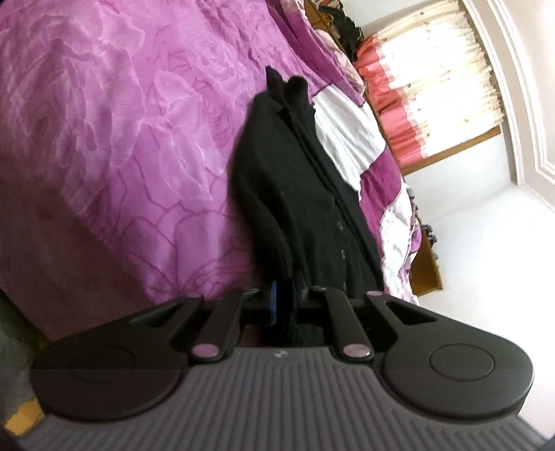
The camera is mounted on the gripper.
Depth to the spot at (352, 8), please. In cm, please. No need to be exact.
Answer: 208 cm.
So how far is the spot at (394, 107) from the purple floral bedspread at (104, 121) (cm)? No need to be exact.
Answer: 295 cm.
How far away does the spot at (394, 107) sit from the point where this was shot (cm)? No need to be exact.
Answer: 248 cm.
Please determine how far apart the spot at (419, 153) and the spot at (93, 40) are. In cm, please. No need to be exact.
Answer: 318 cm.
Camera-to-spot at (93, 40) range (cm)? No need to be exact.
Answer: 8 cm.
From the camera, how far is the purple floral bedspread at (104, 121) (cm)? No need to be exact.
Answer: 9 cm.
